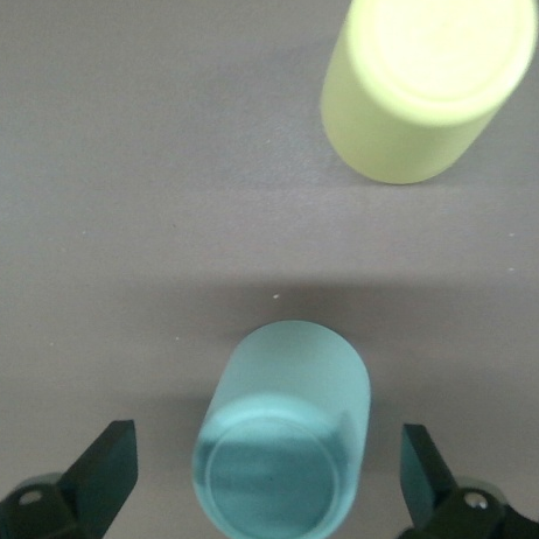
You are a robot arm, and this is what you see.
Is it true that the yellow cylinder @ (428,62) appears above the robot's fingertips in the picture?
Yes.
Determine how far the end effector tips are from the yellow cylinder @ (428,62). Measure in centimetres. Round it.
Looks like 13 cm.
